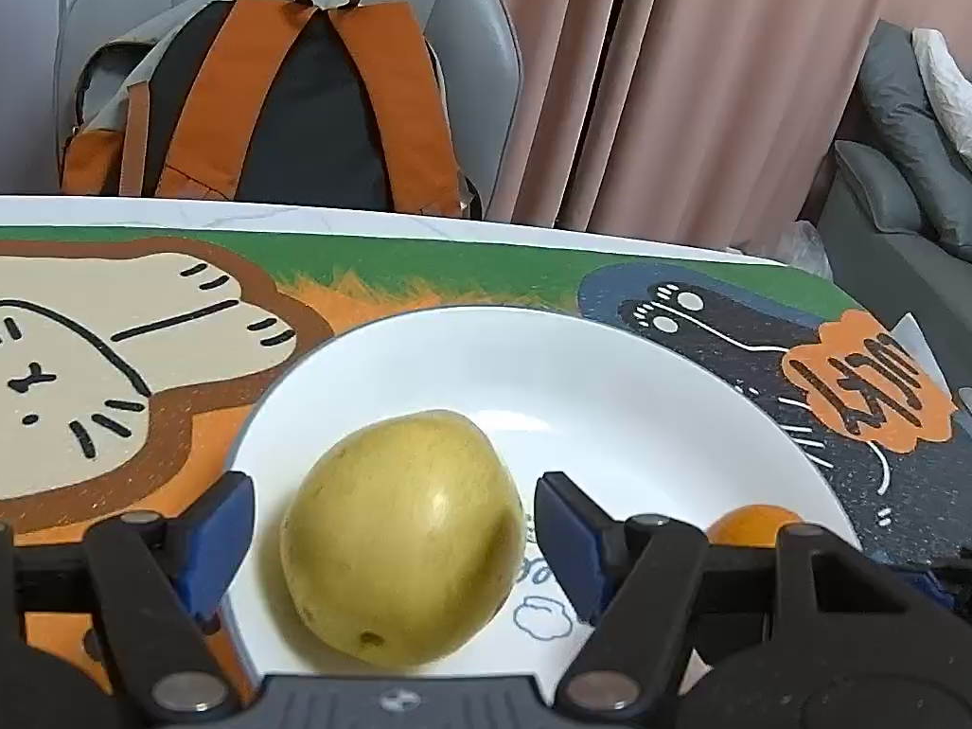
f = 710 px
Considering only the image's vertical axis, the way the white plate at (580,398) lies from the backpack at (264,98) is down.
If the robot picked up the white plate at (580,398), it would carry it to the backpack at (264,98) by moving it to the left in the frame.
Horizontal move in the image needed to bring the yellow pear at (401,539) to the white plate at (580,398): right.
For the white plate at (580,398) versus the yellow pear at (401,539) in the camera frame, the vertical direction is up.
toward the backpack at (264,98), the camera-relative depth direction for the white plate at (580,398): farther
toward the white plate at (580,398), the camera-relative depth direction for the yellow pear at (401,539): farther
